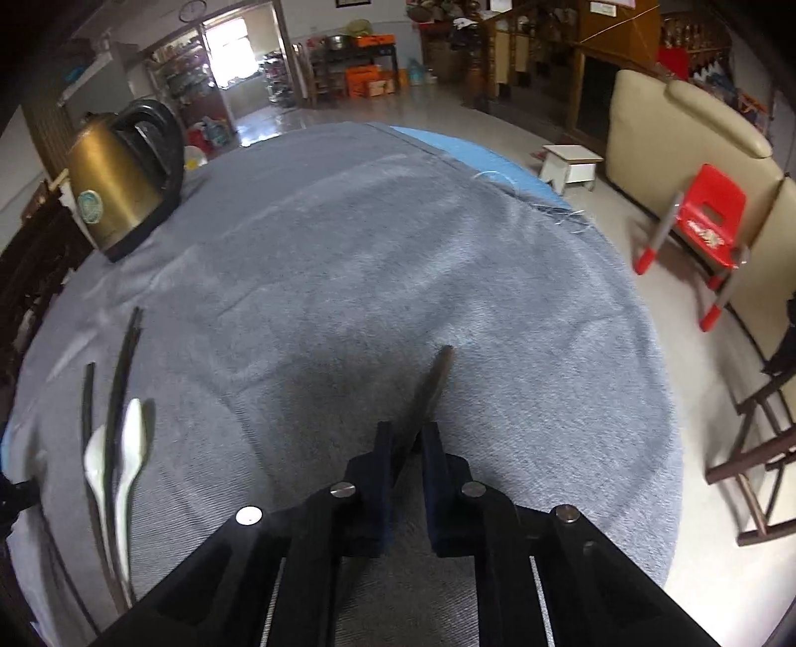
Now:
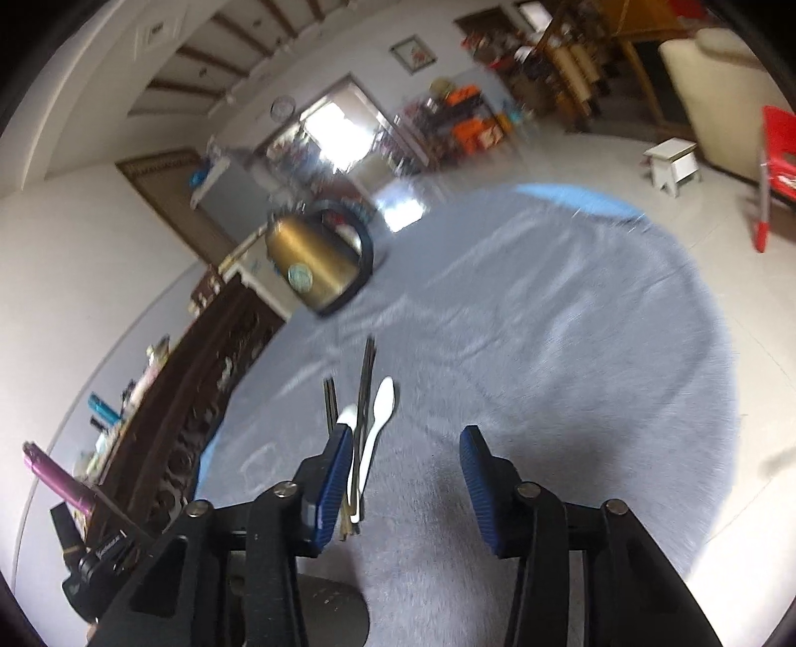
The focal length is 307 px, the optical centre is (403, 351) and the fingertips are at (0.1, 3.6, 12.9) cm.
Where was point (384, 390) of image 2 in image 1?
[132, 415]
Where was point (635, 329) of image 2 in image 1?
[556, 395]
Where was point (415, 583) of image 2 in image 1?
out of view
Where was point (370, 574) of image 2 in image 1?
out of view
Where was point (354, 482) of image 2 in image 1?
[113, 560]
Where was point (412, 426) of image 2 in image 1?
[170, 494]
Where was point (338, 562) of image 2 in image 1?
out of view
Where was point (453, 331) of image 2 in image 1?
[237, 325]
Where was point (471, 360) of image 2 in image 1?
[255, 392]
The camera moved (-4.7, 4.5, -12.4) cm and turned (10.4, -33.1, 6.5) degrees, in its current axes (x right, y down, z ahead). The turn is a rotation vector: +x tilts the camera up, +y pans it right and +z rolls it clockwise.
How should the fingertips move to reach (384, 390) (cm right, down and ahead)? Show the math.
Same point in image 1: (132, 415)
Lens distortion: too large to triangulate
Estimated depth ≈ 31.3 cm
Right of the camera = (x - centre x) * depth / focal length = (384 - 403) * 31.3 / 307 = -1.9 cm
Down from the camera = (y - centre y) * depth / focal length = (390 - 351) * 31.3 / 307 = 4.0 cm
From the fingertips = (right, down, depth) - fingertips = (-1.9, 4.0, 31.3) - (0.1, 3.6, 12.9) = (-2.0, 0.4, 18.4) cm
Between the fingers? no
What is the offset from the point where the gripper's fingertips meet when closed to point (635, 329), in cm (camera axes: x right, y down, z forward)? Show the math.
Same point in image 1: (556, 395)
Lens distortion: too large to triangulate
Estimated depth ≈ 18.7 cm
Right of the camera ≈ 17.9 cm
Down from the camera ≈ -1.7 cm
From the fingertips = (right, down, depth) - fingertips = (17.9, -1.7, 18.7) - (0.1, 3.6, 12.9) = (17.8, -5.3, 5.8) cm
Between the fingers? no
